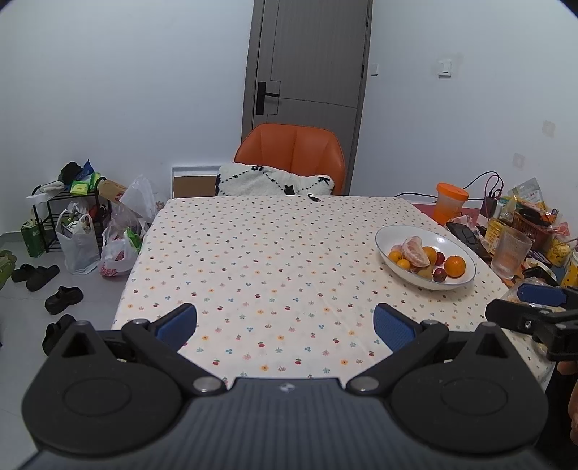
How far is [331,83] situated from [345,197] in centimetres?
136.7

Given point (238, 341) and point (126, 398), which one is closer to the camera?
point (126, 398)

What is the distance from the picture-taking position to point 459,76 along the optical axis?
907 millimetres

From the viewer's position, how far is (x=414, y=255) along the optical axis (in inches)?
16.48

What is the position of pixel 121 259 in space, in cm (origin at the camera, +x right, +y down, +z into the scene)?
(-98.0, 10.8, 138.2)

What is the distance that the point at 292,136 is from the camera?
1.136m

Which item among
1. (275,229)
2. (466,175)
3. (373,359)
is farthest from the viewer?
(466,175)

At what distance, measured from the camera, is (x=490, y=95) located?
0.774 m

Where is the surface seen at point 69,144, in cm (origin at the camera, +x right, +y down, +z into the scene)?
(-156.8, -69.9, 136.4)

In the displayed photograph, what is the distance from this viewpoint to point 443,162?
114.6cm

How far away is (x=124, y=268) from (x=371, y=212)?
4.642ft

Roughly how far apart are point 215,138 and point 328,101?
0.853 meters

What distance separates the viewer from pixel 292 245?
0.495m

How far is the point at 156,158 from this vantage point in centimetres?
164.0

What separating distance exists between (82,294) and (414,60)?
2370 mm

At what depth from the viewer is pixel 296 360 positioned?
27.5 centimetres

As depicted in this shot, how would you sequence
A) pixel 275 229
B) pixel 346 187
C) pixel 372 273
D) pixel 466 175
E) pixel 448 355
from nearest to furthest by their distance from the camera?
1. pixel 448 355
2. pixel 372 273
3. pixel 275 229
4. pixel 466 175
5. pixel 346 187

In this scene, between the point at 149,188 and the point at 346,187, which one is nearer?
the point at 149,188

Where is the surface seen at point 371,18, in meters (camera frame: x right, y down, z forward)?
(0.647, -1.690, 1.440)

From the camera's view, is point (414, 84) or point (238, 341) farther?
point (414, 84)

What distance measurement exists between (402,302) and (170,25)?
1.954 m

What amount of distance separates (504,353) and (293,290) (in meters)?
0.327

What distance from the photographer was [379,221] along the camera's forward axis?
63.6 cm
